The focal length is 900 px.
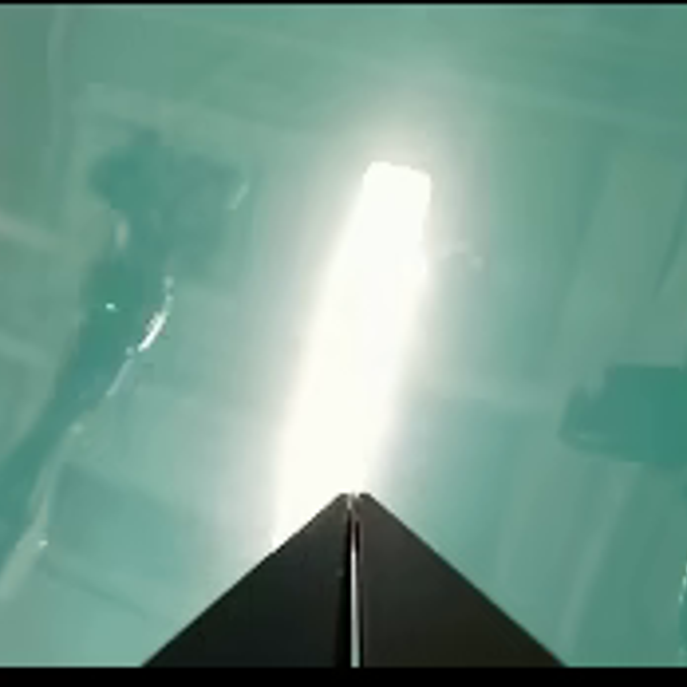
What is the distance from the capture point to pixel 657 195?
0.318 meters

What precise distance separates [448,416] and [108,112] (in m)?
0.191

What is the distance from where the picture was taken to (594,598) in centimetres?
33.0

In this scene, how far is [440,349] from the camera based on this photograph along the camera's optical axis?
34.5 centimetres

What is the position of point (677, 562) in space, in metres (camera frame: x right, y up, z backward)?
(0.117, -0.077, -0.320)

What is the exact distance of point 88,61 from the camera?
1.264 feet

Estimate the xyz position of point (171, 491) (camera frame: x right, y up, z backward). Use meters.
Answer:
(-0.074, -0.064, -0.385)

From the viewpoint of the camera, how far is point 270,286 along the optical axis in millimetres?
365

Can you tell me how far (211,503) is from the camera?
0.379 meters

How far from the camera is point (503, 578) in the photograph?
1.119ft

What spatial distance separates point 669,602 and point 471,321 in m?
0.122

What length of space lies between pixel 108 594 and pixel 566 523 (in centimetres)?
20.4

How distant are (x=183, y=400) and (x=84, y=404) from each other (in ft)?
0.161

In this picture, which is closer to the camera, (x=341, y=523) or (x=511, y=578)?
(x=341, y=523)

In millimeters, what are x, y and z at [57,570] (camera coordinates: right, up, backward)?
(-131, -104, -406)

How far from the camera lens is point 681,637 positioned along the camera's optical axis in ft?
1.053

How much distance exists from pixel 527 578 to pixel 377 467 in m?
0.070

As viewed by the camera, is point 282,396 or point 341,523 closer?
point 341,523

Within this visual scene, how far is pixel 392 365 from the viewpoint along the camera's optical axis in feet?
1.152

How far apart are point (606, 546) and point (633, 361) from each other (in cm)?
6.8
